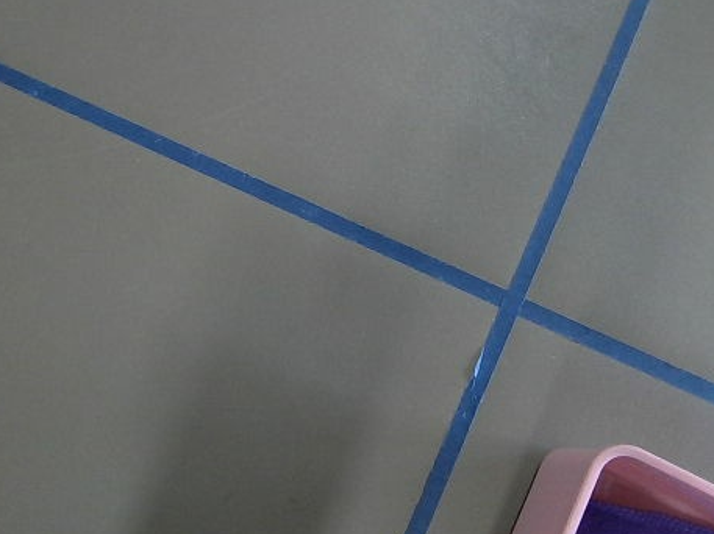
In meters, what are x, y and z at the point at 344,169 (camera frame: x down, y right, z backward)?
(-0.054, -0.007, -0.401)

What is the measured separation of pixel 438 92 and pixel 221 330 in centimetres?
17.9

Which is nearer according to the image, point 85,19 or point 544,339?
point 544,339

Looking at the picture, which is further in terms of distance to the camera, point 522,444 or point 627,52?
point 627,52

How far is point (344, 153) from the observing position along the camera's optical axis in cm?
40.2

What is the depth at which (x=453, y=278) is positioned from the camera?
0.39 meters

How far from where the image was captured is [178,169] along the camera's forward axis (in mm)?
402

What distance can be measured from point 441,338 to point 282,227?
0.10 meters

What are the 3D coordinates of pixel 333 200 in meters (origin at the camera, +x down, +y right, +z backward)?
(-0.037, -0.013, -0.398)

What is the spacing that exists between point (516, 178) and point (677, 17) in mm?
139

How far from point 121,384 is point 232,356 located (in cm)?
5.9

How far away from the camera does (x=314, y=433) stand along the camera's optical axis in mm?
381

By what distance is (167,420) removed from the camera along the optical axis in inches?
15.07

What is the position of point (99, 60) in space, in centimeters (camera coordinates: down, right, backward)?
(-11.8, -14.7, -41.1)

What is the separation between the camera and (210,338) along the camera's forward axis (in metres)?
0.39

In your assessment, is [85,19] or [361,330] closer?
[361,330]

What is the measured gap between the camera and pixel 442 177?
399mm

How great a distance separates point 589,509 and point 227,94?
0.29m

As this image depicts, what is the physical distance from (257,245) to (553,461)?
18.8 cm

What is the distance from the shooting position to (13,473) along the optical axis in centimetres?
38.0

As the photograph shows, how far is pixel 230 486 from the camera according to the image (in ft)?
1.24
